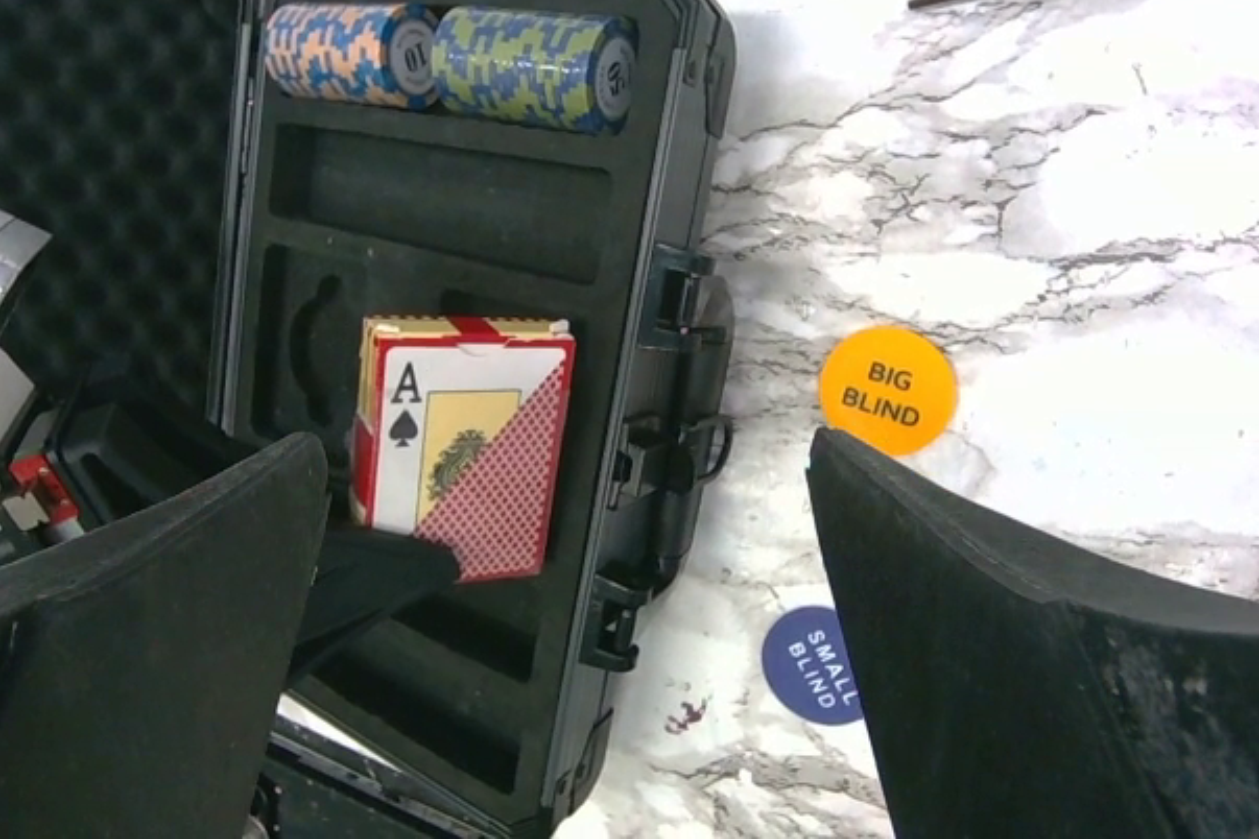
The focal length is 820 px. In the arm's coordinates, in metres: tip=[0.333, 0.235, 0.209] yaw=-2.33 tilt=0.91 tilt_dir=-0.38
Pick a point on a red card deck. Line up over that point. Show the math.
Red card deck: at (464, 395)
Spot straight below the gripper: (803, 370)
Error right in the image ≈ -0.084 m
Error up in the image ≈ -0.001 m
Image right, in the arm's axes = (cos(yaw), sin(yaw)) = (cos(-2.33), sin(-2.33)) = (-0.688, -0.725)
Image up, in the arm's axes = (-sin(yaw), cos(yaw)) = (0.725, -0.688)
Move = error right × image right + error up × image up = -0.084 × (-0.688, -0.725) + (-0.001) × (0.725, -0.688) = (0.057, 0.062) m
Target = tip + move = (0.333, 0.235) + (0.057, 0.062) = (0.390, 0.297) m
Length of the move = √(0.057² + 0.062²) = 0.084 m
Lined up before moving (within 0.02 m)? 0.084 ≥ 0.02, so no
